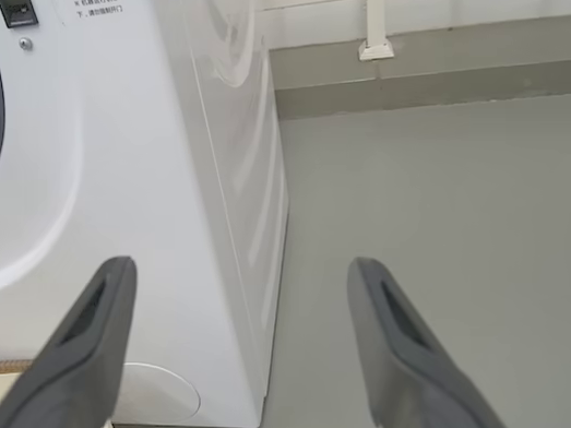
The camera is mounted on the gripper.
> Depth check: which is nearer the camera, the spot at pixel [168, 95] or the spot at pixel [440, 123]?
The spot at pixel [168, 95].
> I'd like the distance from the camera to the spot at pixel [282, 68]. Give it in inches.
45.6 inches.
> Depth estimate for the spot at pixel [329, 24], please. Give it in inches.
46.8 inches.
